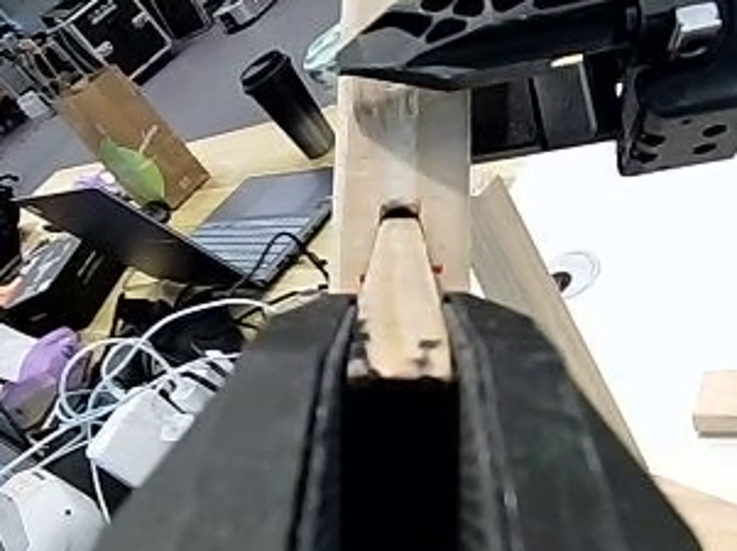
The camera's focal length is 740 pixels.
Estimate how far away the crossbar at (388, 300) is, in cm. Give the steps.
Physical span ≈ 1.1 cm
Edges: (359, 305), (441, 293)
Span in pixels = √((441 − 359)² + (305 − 293)²) = 83 px
Distance = focal length × physical span / span in pixels = 740 × 1.1 / 83 = 9.8 cm
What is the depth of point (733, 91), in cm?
18.5
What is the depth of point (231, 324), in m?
0.917
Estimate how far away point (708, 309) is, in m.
0.529
